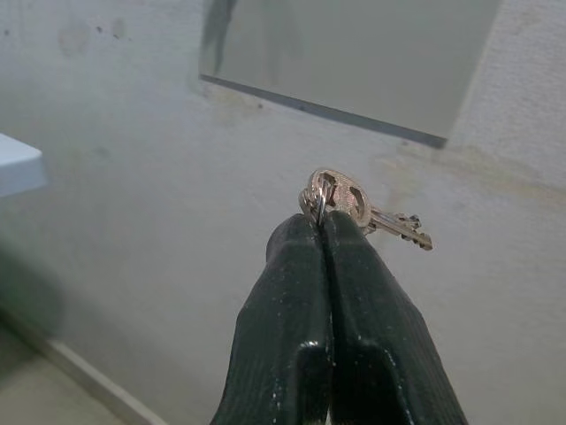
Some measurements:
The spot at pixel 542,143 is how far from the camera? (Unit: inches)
12.1 inches

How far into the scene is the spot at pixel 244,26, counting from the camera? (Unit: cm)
40.4 centimeters

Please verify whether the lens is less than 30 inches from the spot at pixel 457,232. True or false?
True

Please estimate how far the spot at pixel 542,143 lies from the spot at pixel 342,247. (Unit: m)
0.320 meters

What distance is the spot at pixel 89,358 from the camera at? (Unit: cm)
84.9 centimeters

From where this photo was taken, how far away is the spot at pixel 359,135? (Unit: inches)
14.9 inches

